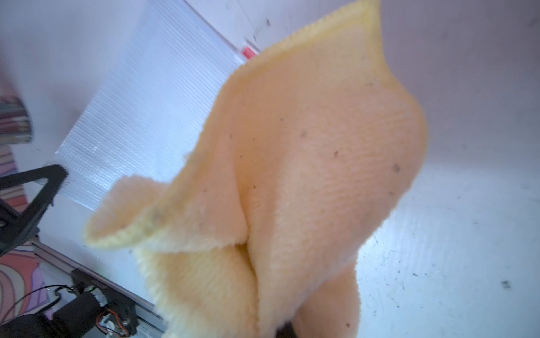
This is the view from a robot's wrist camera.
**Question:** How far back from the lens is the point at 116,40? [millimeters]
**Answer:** 215 millimeters

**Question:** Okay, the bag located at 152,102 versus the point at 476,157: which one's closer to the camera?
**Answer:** the point at 476,157

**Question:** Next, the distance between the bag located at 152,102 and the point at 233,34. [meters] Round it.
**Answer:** 0.12 meters

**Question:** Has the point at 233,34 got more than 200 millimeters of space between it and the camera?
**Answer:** no

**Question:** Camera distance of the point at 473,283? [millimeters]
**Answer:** 139 millimeters

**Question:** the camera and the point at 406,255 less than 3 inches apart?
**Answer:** no

